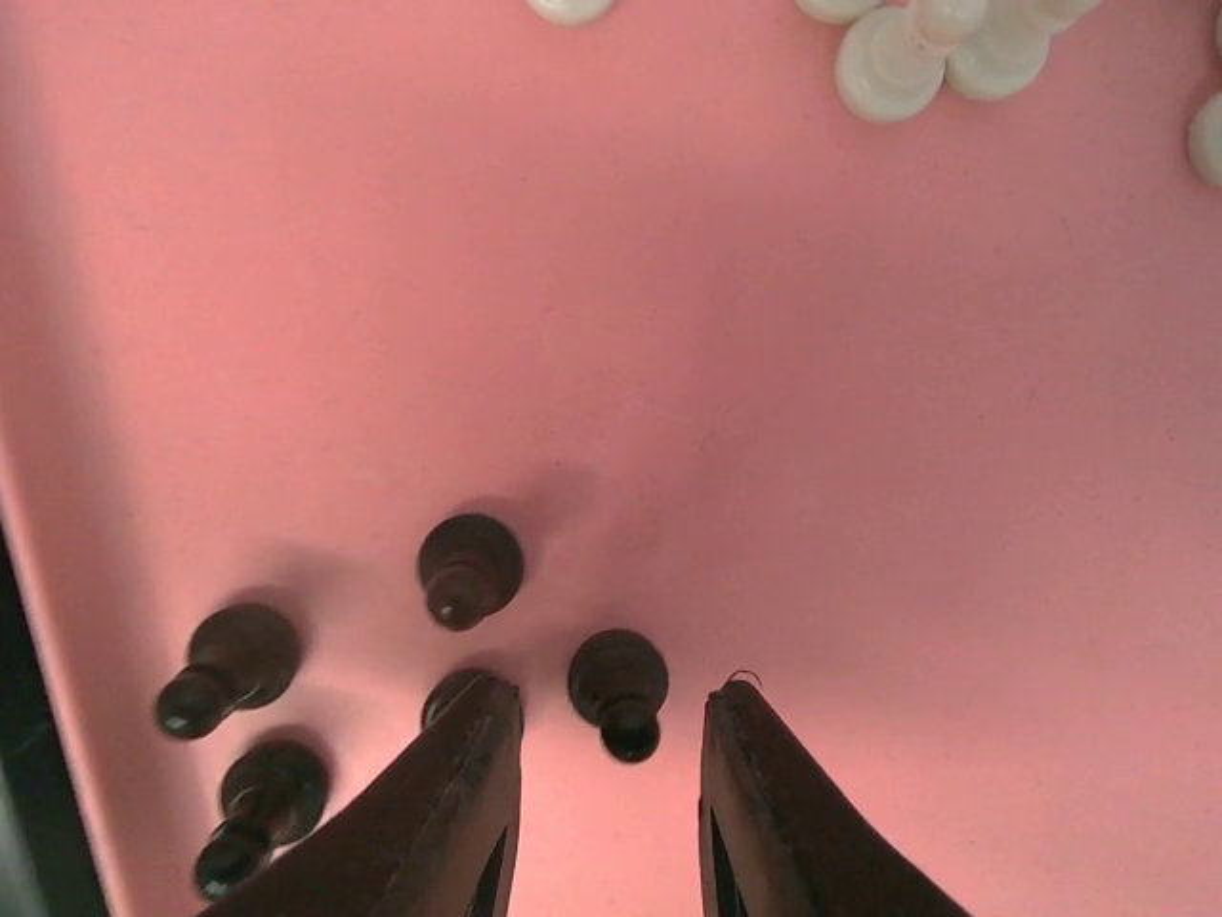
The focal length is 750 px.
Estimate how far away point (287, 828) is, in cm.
10.7
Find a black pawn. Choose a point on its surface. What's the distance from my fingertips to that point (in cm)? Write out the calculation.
Where the fingertips would meet: pixel (620, 722), depth ~ 9.5 cm
Black pawn: pixel (621, 690), depth ~ 10.6 cm
Ahead = object depth - fingertip depth = 10.6 - 9.5 = 1.1 cm
Right of the fingertips ~ 0.0 cm
Down from the fingertips ~ -0.1 cm
Straight-line distance = sqrt(ahead**2 + right**2 + down**2) = sqrt(1.1**2 + 0.0**2 + (-0.1)**2) = 1.1 cm
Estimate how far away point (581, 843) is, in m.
0.12
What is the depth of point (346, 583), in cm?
11.4
